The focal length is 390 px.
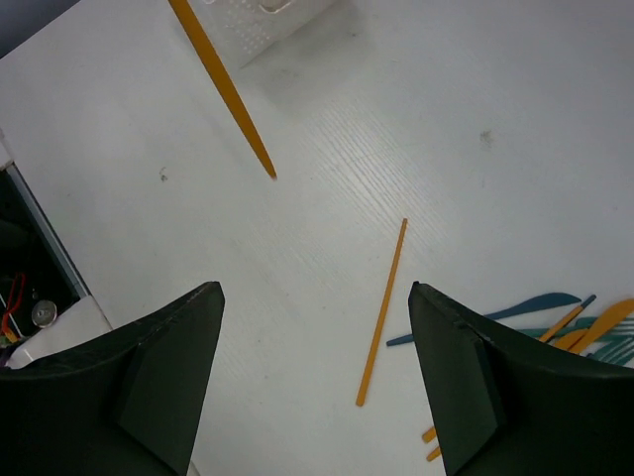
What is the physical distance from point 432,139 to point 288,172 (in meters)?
0.157

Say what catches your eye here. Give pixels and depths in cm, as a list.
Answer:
- thin orange stick (382, 313): 38.2 cm

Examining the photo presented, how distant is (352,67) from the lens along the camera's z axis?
44.2 centimetres

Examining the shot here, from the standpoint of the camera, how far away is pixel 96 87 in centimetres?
47.8

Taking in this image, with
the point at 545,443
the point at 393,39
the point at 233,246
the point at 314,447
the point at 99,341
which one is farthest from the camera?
the point at 393,39

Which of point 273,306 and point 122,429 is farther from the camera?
point 273,306

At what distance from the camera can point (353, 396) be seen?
0.371 meters

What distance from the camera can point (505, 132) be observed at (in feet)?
1.332

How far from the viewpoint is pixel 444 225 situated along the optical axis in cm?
39.4

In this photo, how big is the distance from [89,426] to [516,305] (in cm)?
38.5

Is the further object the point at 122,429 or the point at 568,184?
the point at 568,184

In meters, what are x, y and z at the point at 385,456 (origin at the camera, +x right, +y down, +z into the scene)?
(0.067, 0.203, 0.357)

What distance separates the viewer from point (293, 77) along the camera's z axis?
1.470 ft

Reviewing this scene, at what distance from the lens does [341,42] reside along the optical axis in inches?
17.73

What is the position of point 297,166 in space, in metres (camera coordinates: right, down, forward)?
(-0.017, -0.076, 0.425)

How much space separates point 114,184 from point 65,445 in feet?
1.444

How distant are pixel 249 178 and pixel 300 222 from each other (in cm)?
7.7

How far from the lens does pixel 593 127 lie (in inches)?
15.60
